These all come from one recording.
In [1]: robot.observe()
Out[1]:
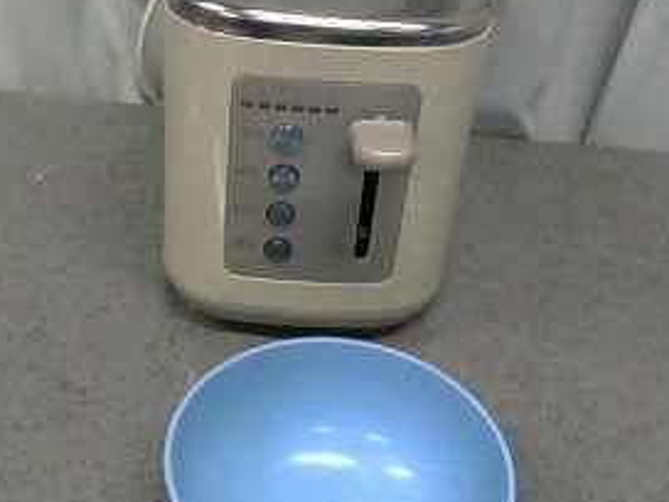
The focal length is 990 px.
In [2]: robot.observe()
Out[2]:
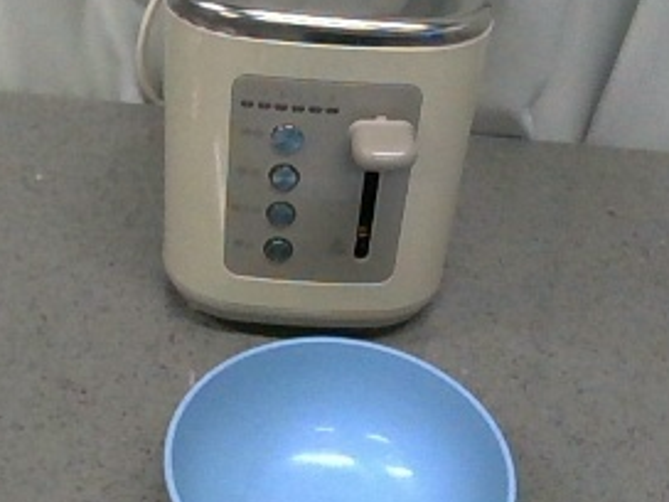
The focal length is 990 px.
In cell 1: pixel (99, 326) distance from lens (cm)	51.5
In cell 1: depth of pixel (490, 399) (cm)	50.4
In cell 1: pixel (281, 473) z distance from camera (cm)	43.6
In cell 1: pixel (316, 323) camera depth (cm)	51.0
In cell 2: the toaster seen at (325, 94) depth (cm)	42.8
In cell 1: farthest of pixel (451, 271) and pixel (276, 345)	pixel (451, 271)
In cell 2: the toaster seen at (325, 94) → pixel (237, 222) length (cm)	8.0
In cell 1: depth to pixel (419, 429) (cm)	43.7
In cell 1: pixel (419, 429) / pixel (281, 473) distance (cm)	6.4
